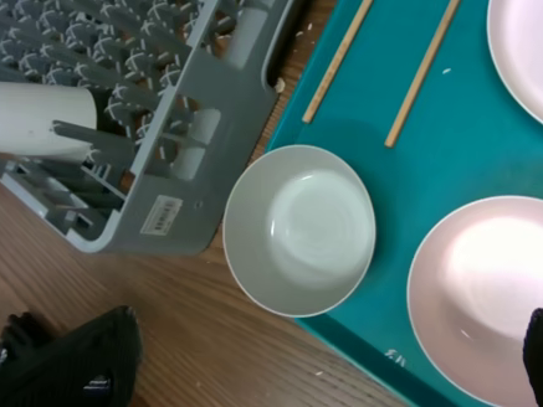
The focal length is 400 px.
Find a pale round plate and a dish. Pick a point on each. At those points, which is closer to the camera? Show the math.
Pale round plate: pixel (512, 258), depth ≈ 26.1 cm
Dish: pixel (300, 219), depth ≈ 33.1 cm
Compare the depths: 26.1 < 33.1
Closer: pale round plate
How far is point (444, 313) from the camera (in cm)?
26.6
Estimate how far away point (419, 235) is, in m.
0.297
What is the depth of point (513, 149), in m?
0.279
